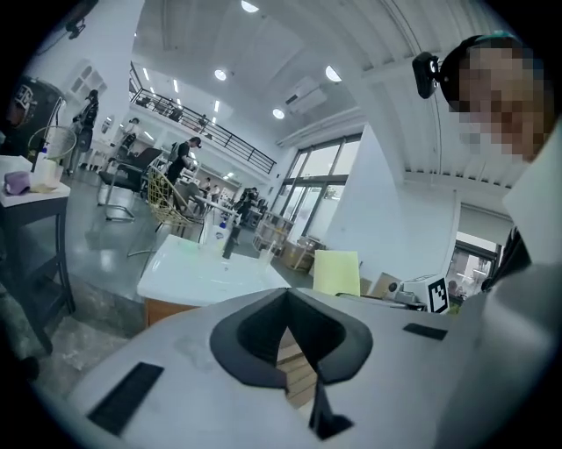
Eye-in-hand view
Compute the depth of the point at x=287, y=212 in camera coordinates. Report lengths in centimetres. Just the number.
479
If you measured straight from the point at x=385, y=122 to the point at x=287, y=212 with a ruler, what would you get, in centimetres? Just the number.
391
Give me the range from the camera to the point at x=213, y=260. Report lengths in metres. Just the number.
0.55
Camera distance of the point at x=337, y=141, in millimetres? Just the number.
4048
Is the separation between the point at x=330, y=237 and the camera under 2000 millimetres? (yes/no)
No
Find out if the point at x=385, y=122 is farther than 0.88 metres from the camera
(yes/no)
Yes
